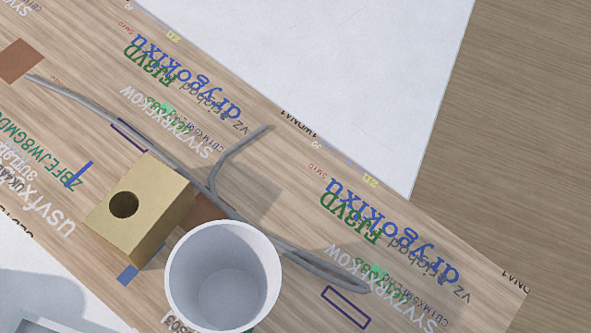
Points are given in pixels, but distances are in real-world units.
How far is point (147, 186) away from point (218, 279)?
9 centimetres
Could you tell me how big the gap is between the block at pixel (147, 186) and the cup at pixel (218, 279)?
4 centimetres
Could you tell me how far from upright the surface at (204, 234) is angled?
9°
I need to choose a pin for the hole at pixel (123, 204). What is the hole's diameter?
2 centimetres
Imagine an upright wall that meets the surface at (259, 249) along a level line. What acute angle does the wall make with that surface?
8°
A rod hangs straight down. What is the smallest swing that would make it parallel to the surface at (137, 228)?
90°
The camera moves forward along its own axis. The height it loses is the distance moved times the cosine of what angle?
25°
